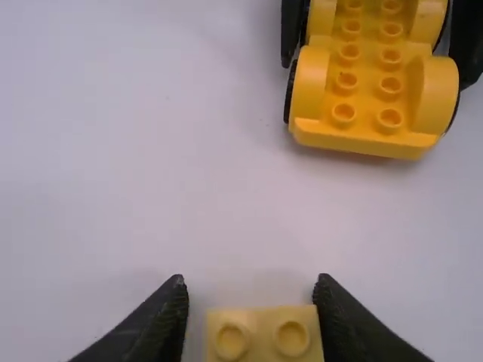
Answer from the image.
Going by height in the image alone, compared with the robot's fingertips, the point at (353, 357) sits lower.
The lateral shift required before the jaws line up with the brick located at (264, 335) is 0.4 cm to the right.
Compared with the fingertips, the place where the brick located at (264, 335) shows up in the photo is lower.
